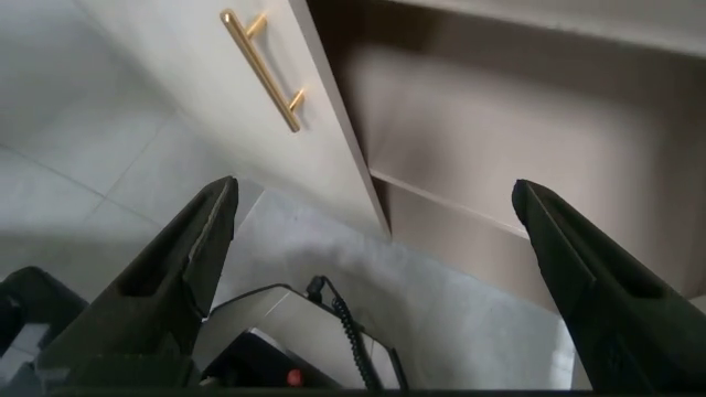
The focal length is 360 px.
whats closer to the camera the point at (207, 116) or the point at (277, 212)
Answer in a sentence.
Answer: Looking at the point at (207, 116) and the point at (277, 212), what sits nearer the lens is the point at (207, 116).
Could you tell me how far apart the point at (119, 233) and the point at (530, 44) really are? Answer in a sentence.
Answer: The point at (119, 233) and the point at (530, 44) are 81.0cm apart.
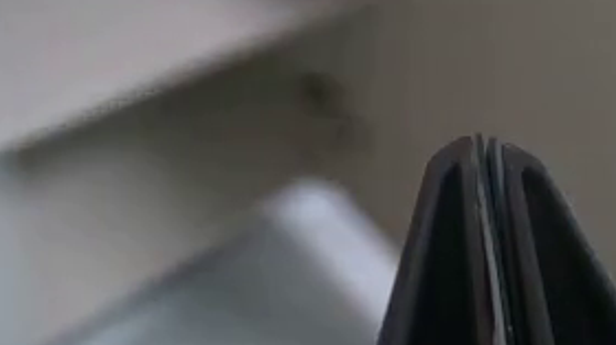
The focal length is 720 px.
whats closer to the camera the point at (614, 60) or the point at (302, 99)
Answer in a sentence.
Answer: Looking at the point at (614, 60) and the point at (302, 99), what sits nearer the lens is the point at (614, 60).
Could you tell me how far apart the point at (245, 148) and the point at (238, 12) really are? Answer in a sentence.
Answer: The point at (245, 148) and the point at (238, 12) are 32.6cm apart.
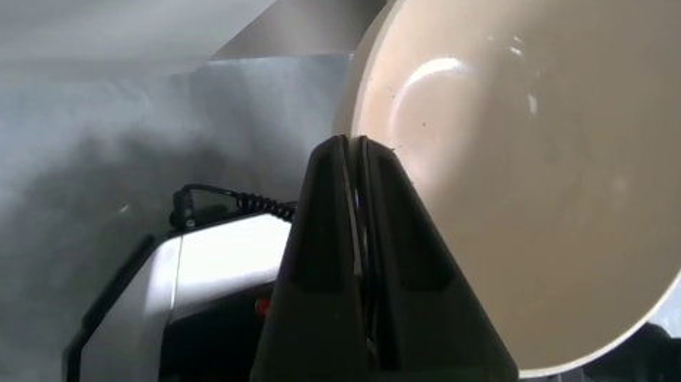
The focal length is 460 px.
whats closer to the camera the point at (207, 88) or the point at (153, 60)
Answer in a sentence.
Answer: Looking at the point at (207, 88) and the point at (153, 60), what sits nearer the lens is the point at (153, 60).
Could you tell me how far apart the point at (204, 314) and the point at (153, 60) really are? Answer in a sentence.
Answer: The point at (204, 314) and the point at (153, 60) are 32.3cm apart.
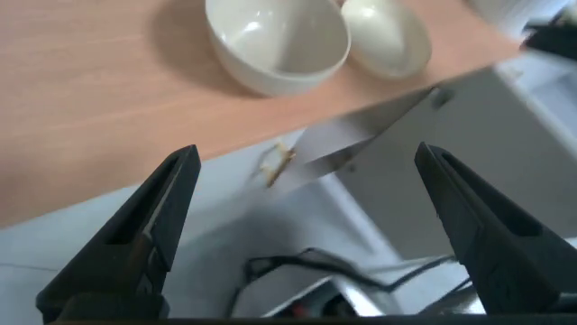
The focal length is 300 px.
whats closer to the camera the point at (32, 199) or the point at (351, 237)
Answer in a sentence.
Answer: Looking at the point at (32, 199) and the point at (351, 237), what sits nearer the lens is the point at (32, 199).
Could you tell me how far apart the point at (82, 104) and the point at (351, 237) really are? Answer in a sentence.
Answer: The point at (82, 104) and the point at (351, 237) are 104.5cm apart.
